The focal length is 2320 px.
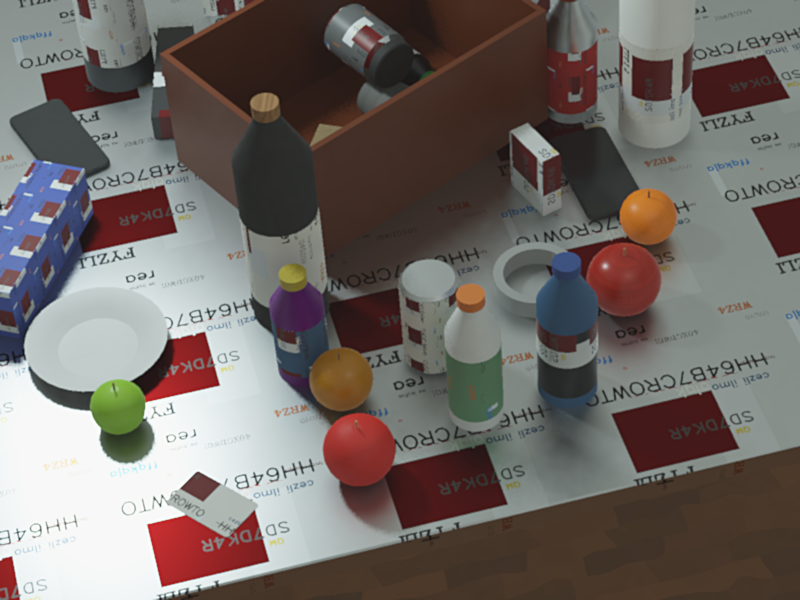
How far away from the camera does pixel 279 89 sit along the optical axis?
2.90 metres

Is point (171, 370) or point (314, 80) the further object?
point (314, 80)

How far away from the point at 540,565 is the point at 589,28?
2.847ft

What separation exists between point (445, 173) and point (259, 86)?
0.27 meters

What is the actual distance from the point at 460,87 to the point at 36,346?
1.892 ft

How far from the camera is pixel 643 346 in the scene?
2.59m

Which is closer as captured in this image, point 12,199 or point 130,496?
point 130,496

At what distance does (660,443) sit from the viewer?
8.182 feet

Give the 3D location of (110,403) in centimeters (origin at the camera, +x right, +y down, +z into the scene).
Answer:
(-31.3, 11.2, 251.0)

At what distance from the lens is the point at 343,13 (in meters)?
2.81

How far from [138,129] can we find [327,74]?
0.25 m

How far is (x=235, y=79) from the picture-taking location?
9.304 ft

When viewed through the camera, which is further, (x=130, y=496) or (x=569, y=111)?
(x=569, y=111)

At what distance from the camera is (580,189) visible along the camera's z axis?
2767 mm

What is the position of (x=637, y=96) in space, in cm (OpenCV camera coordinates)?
(28.4, -24.3, 277.2)

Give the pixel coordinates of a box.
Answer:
(38, 238)

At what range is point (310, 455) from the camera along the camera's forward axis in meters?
2.51

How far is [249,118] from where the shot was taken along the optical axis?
8.678ft
